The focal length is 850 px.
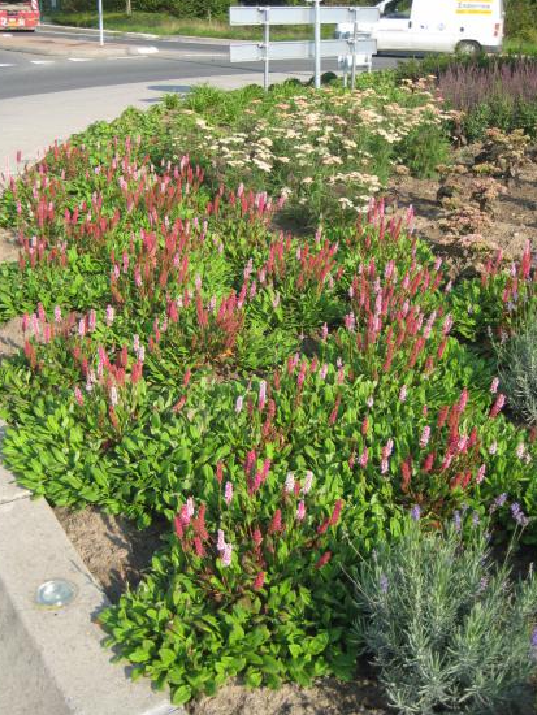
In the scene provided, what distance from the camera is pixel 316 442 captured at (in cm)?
358

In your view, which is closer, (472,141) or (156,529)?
(156,529)

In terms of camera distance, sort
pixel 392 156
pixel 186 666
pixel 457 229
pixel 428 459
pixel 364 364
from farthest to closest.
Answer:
1. pixel 392 156
2. pixel 457 229
3. pixel 364 364
4. pixel 428 459
5. pixel 186 666

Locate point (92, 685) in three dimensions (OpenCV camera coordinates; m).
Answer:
(-0.52, 0.98, 2.56)

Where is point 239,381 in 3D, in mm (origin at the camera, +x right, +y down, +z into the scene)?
(-143, 120, 4281)

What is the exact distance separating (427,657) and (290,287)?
9.50 ft

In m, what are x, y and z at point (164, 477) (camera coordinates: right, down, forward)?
(-0.41, 0.48, 3.40)

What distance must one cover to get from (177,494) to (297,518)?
1.64 feet

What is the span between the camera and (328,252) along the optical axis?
5.34 m

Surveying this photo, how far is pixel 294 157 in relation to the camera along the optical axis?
7.45 meters

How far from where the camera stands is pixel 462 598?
2.57 m

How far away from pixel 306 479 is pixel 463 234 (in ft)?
11.2

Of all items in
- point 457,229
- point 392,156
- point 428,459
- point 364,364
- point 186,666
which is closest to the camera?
point 186,666

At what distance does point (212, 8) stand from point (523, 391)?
44.4m

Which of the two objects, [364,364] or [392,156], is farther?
[392,156]

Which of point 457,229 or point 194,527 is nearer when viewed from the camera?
point 194,527

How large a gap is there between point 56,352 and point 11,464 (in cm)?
79

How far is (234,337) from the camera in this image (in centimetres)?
444

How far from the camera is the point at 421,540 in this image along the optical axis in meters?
2.87

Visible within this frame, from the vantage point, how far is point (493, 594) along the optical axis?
251cm

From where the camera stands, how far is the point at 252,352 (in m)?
4.48

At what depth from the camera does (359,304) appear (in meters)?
4.68

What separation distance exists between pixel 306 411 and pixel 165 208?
3.23m
